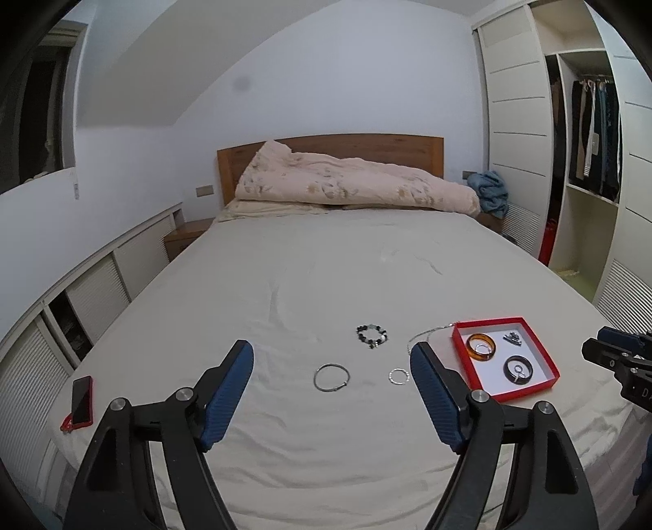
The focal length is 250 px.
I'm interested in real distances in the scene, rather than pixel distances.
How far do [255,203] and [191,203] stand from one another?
2.820 ft

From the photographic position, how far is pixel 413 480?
26.4cm

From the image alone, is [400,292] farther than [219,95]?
No

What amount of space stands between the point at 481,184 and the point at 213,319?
2067mm

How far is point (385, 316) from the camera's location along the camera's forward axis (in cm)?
62.1

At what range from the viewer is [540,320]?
1.723ft

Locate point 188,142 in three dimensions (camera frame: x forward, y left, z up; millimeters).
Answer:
(1670, 1219, 1150)

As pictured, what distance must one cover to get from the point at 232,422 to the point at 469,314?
615 mm

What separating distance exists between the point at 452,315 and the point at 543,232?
1441mm

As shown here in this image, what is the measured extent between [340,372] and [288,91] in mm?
2004

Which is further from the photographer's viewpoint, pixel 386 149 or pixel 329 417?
pixel 386 149

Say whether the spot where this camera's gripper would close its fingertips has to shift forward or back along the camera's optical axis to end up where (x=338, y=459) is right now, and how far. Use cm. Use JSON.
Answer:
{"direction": "forward", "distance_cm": 18.1}

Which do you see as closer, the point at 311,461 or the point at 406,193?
the point at 311,461

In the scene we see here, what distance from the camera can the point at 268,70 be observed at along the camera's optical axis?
1.457m

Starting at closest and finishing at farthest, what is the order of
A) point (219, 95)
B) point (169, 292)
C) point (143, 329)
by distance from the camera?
point (143, 329) < point (169, 292) < point (219, 95)

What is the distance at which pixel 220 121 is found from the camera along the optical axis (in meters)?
1.620

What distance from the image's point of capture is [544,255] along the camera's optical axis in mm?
1357

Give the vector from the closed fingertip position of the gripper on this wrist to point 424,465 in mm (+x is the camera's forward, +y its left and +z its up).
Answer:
(152, -143, -252)

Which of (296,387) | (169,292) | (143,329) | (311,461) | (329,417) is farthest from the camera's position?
(169,292)

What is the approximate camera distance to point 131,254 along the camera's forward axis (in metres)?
1.293

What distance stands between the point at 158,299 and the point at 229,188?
1402 millimetres

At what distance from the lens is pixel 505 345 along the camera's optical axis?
1.550ft

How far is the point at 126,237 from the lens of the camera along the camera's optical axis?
48.37 inches

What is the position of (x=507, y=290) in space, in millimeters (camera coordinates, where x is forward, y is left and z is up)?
(678, -580, -45)

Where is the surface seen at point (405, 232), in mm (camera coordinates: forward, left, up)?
(1182, -363, 217)

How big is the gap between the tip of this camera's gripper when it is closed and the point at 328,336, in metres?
0.453

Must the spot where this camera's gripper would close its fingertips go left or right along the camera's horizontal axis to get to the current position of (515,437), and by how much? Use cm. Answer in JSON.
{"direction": "right", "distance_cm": 6.7}
